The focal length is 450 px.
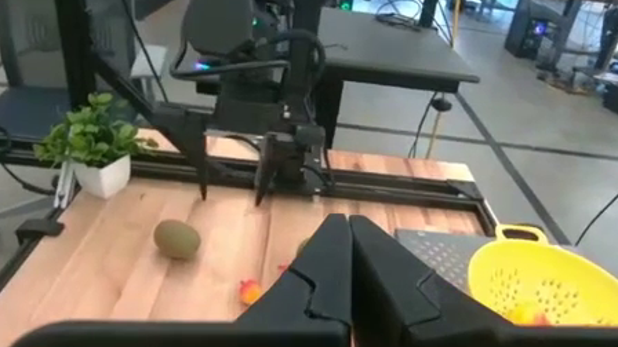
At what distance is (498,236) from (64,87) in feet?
6.024

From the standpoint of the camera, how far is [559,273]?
436mm

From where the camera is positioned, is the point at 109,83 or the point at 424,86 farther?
the point at 424,86

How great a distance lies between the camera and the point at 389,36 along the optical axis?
1.363 m

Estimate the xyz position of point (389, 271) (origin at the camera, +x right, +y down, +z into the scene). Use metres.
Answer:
(0.014, 0.017, 0.077)

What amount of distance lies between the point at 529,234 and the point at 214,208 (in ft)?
1.670

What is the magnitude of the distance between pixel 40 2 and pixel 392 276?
6.532 ft

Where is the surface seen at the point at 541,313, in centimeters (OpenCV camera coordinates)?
(22.7, 13.6, 43.8)

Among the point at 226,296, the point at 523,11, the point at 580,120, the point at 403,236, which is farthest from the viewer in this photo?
the point at 523,11

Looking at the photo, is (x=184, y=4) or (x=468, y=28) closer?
(x=184, y=4)

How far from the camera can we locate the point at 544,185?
2769 millimetres

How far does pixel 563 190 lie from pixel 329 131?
7.018 feet

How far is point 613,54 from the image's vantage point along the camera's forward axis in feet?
13.949

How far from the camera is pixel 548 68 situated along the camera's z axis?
4644 millimetres

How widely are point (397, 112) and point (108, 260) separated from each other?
306.8 centimetres

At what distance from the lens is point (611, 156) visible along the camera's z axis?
3230 mm

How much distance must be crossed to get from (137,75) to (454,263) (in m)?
1.267

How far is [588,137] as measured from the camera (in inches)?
136.84

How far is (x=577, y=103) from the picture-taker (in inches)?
161.36

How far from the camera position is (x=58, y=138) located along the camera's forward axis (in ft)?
2.337

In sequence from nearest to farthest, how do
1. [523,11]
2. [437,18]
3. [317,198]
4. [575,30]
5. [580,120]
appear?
1. [317,198]
2. [437,18]
3. [580,120]
4. [575,30]
5. [523,11]

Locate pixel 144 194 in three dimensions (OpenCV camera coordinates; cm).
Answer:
(-29.1, 3.7, 79.7)
